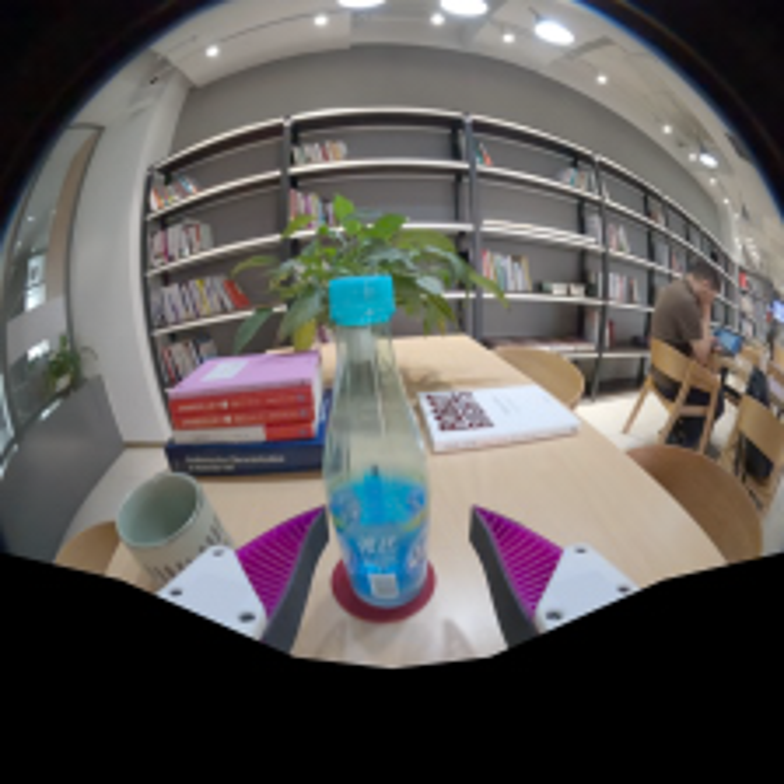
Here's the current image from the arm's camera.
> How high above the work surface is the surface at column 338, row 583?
~0.0 cm
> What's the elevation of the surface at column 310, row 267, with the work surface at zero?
~25.1 cm
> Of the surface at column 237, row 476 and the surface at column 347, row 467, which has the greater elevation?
the surface at column 347, row 467
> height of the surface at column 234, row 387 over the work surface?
~11.9 cm
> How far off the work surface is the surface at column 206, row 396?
~11.2 cm
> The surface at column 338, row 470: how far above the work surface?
~14.2 cm
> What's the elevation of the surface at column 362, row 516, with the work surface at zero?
~11.5 cm
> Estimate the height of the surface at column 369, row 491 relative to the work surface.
~13.2 cm
